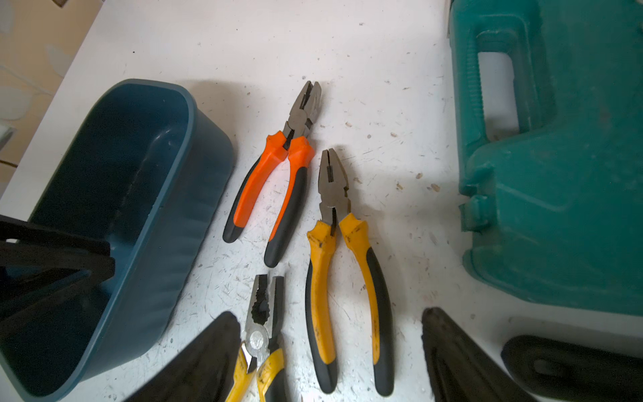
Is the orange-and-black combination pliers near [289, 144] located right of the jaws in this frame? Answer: no
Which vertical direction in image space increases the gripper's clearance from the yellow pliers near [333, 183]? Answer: down
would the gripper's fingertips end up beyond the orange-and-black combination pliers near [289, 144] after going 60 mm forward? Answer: no
